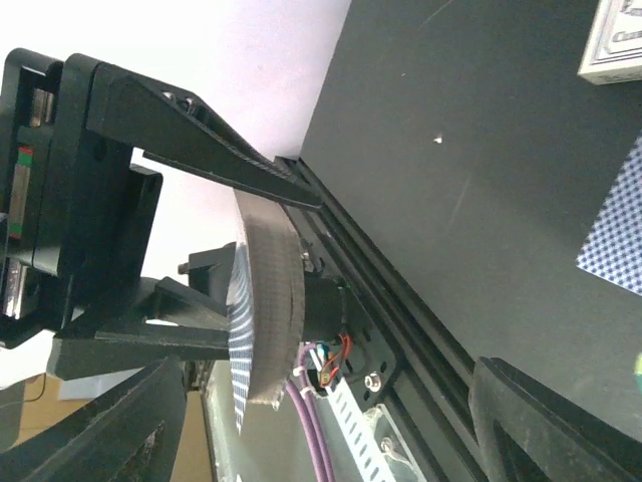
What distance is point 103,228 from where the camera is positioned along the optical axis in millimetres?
150

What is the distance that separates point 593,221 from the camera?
0.666ft

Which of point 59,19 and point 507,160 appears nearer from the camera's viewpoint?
point 507,160

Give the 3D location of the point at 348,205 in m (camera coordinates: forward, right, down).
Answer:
(0.420, 0.034, -0.039)

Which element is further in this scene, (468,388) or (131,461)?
(468,388)

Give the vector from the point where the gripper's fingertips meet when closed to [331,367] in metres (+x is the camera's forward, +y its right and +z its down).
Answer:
(0.286, 0.011, 0.088)

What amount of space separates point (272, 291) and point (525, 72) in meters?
0.237

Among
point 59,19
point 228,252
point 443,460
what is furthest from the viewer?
point 59,19

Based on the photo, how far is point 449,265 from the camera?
28.7 centimetres

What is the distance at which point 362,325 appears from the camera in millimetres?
353

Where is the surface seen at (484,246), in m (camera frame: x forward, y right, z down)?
(0.263, 0.112, 0.003)

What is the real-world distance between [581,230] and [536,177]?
0.043 meters

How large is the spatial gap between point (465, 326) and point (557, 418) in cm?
21.8

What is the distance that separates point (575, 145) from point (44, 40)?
526 millimetres

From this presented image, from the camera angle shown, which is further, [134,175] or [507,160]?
[507,160]

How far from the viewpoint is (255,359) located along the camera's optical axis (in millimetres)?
106

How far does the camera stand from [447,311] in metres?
0.284

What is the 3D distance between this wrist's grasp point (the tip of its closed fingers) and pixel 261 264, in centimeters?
3.3

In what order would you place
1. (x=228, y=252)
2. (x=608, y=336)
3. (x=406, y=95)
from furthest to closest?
(x=406, y=95)
(x=228, y=252)
(x=608, y=336)

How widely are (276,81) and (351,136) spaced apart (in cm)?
18.6

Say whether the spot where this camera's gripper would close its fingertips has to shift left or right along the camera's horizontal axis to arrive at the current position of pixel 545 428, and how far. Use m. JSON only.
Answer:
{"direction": "right", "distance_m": 0.035}

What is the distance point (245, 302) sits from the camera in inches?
4.56

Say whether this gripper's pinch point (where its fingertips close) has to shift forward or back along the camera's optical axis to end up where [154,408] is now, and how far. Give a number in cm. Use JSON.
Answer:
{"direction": "back", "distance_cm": 1.7}

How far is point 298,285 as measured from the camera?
4.32 inches

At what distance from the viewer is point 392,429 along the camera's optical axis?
12.42 inches

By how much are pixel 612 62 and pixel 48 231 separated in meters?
0.249

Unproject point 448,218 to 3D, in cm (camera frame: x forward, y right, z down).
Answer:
(29.3, 9.9, -1.8)
